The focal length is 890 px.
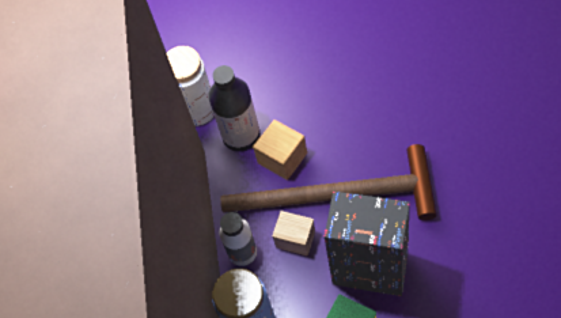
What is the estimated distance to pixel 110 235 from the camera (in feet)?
2.469

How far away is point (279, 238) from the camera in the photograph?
1.240 m

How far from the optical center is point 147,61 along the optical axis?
954 mm

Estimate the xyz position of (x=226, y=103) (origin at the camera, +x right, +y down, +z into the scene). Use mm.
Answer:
(-77, -77, 1246)

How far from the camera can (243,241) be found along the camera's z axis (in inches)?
47.52

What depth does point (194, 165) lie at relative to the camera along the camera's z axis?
1208 mm

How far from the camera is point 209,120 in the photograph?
138.2cm

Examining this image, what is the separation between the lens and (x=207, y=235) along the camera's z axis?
120.1cm

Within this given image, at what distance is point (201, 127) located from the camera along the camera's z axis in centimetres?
138.6

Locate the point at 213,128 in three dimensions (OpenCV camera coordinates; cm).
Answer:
(-10.4, -4.8, 138.2)

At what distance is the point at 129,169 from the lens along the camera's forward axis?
78.1 cm
